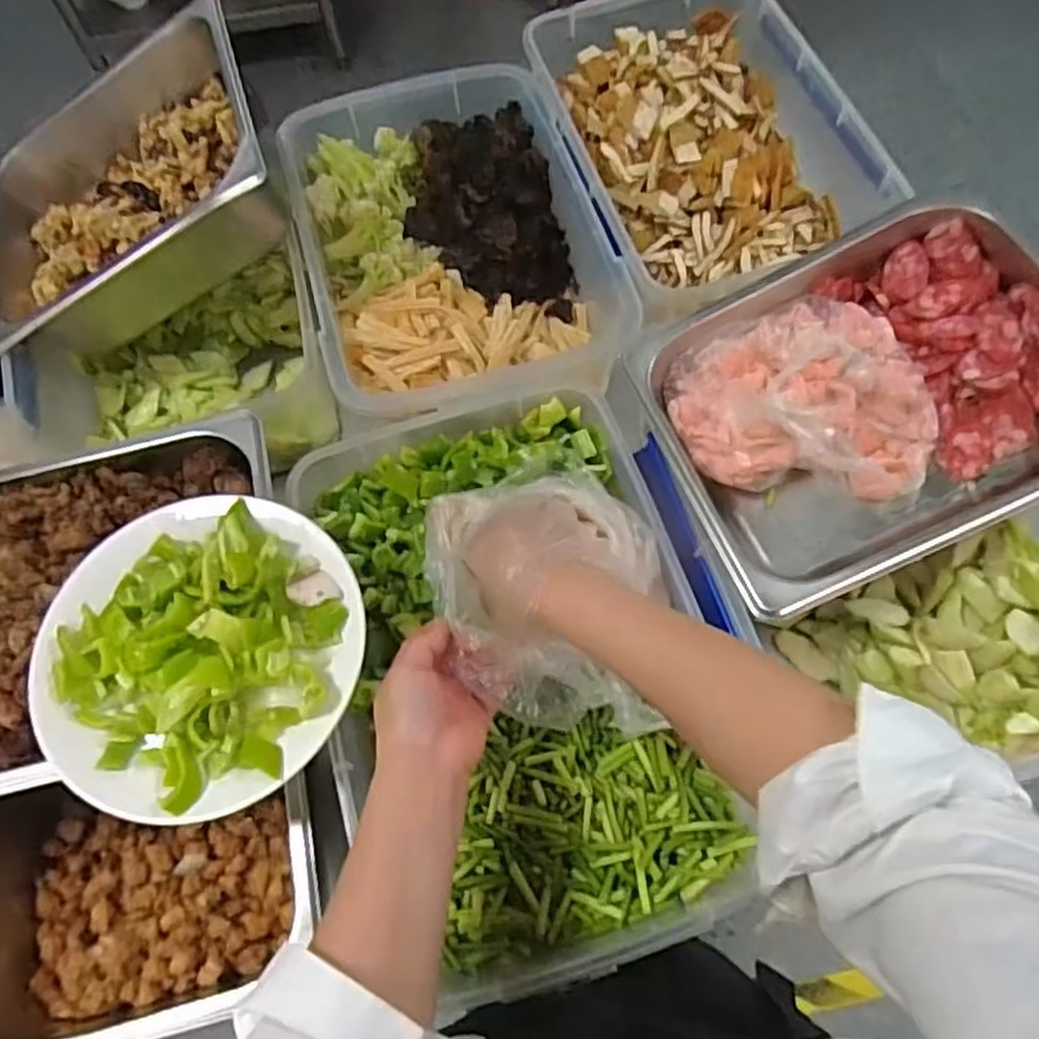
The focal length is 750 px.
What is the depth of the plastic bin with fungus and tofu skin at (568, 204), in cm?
76.0
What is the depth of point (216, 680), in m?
0.474
